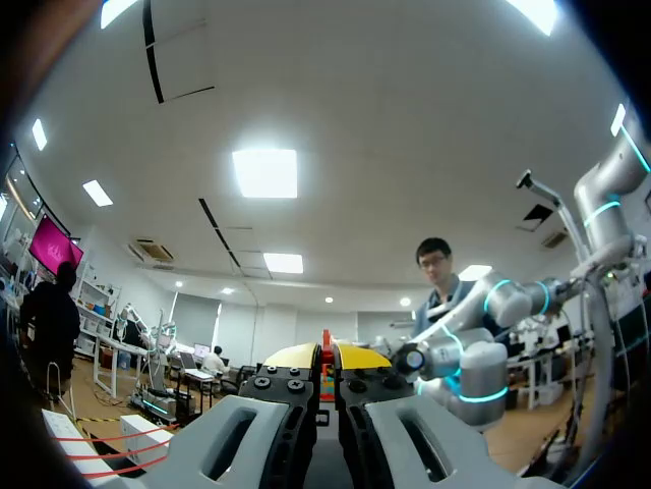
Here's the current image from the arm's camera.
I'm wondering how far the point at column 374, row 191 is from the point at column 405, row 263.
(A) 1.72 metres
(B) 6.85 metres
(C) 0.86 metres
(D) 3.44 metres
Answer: (A) 1.72 metres
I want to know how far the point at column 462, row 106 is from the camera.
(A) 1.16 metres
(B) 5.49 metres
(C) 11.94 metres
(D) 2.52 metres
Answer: (A) 1.16 metres
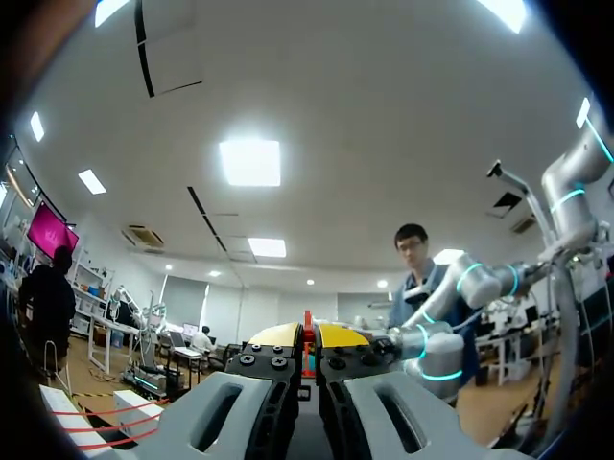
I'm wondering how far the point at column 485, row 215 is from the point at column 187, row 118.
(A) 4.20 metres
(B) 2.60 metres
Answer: (A) 4.20 metres
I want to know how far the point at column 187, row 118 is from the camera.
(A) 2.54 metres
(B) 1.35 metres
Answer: (B) 1.35 metres
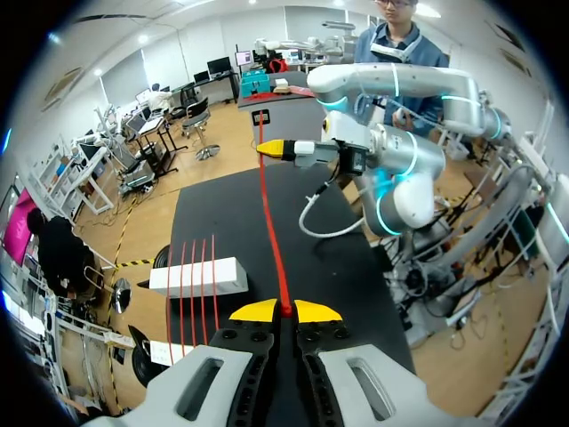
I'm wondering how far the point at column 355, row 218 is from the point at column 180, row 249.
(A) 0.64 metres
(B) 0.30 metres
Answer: (A) 0.64 metres
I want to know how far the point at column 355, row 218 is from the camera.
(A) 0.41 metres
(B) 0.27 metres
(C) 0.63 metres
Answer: (C) 0.63 metres
